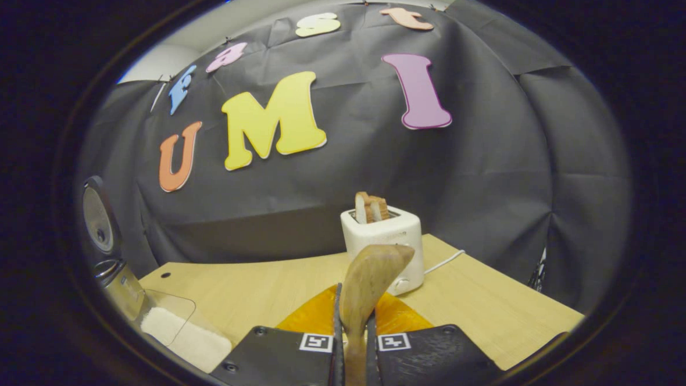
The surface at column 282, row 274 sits 45.2 cm from the camera.
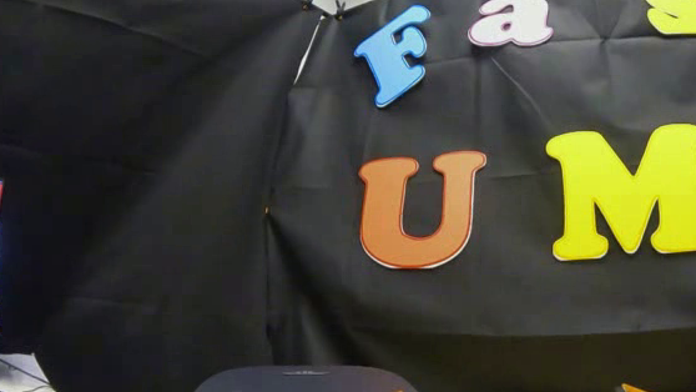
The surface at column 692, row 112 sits 52.9 cm from the camera.
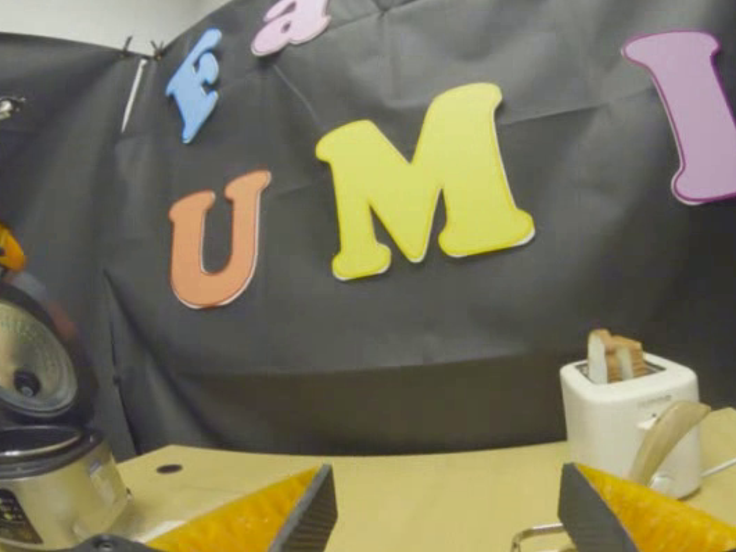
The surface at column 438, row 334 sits 69.6 cm from the camera.
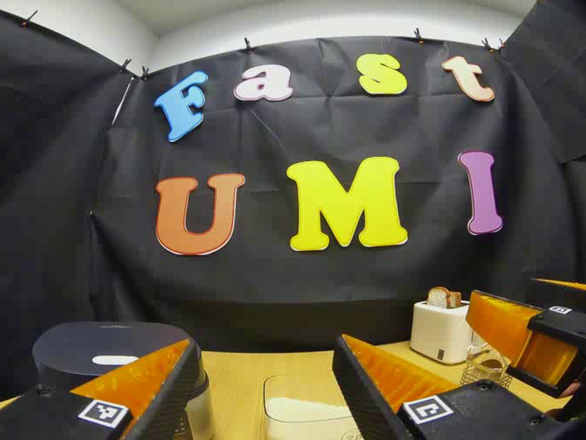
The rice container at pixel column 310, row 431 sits 23.9 cm from the camera.
